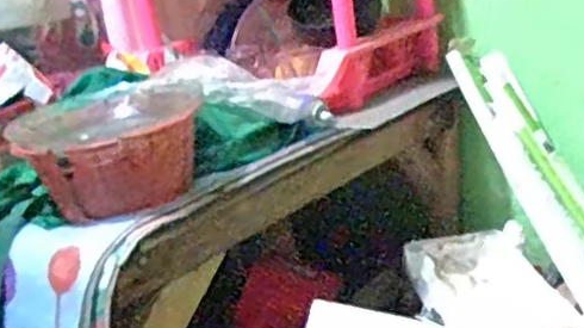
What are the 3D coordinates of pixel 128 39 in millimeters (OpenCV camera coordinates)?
(-279, -214, 1304)

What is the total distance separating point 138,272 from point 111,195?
0.314ft

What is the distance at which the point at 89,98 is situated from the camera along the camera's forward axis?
37.28 inches

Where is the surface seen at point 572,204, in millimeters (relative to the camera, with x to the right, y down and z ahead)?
(425, 62, 1088)

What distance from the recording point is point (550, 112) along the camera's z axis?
1145 millimetres

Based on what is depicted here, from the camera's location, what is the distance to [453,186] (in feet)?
4.12

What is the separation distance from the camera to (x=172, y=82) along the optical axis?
3.046 feet

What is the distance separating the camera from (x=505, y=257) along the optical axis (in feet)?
3.83

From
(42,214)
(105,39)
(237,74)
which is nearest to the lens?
(42,214)

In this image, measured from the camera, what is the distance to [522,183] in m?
1.11

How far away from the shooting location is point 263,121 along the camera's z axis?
930 millimetres

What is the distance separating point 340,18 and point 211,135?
0.888 ft

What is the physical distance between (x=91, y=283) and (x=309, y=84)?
391 millimetres

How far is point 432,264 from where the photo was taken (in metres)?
1.16

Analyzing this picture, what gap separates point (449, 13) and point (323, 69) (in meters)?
0.31

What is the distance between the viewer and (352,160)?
1025 mm

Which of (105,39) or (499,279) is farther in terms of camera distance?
(105,39)

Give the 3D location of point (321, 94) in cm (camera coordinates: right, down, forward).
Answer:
(4.0, -9.3, 99.5)

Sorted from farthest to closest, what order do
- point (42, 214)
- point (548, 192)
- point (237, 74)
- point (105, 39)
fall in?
point (105, 39)
point (548, 192)
point (237, 74)
point (42, 214)

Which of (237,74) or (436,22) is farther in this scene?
(436,22)

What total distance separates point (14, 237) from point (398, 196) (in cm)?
59.9

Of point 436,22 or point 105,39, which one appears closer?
point 436,22

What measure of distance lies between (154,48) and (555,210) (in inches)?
27.86
